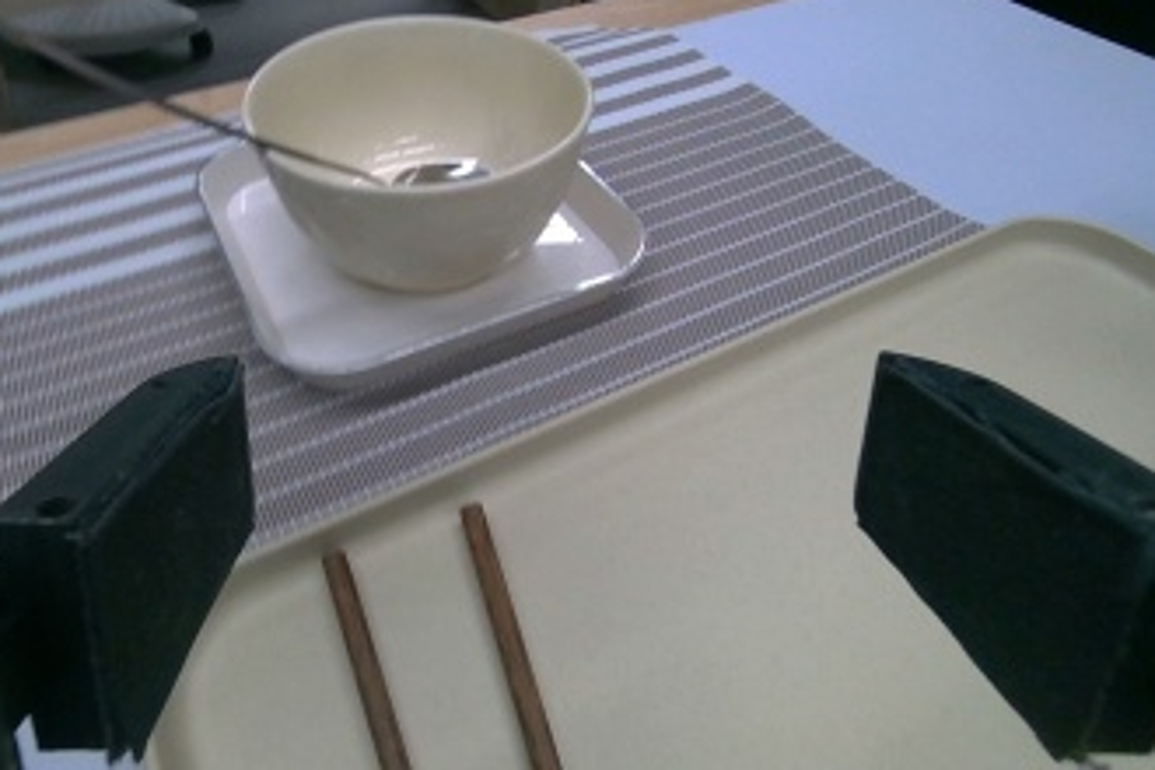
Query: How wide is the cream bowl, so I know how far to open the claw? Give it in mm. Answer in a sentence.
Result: The cream bowl measures 100 millimetres across.
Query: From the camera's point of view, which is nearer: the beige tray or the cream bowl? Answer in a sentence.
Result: Between the beige tray and the cream bowl, the one more in the foreground is the beige tray.
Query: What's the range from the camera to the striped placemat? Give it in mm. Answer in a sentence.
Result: The camera sees the striped placemat at a depth of 294 millimetres.
